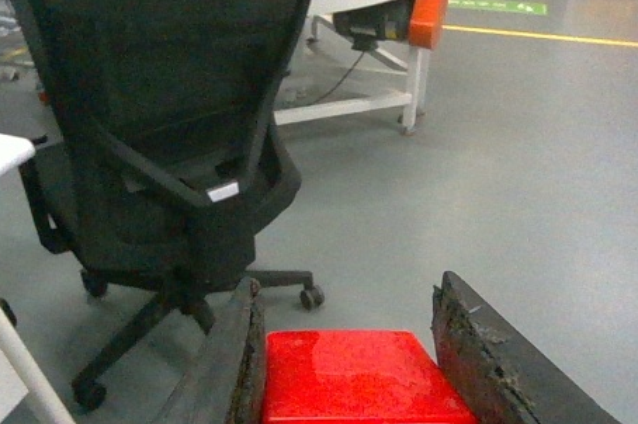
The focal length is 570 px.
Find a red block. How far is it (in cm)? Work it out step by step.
Pixel: (364, 414)
Edge pixels: (263, 417), (474, 417)
Size in pixels = 474 - 263 = 211 px
Physical size ≈ 3.0 cm
Depth = focal length · physical size / size in pixels = 570 · 3.0 / 211 = 8.1 cm
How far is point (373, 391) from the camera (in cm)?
8.4
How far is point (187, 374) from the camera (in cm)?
7.6
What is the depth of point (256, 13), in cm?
93.5
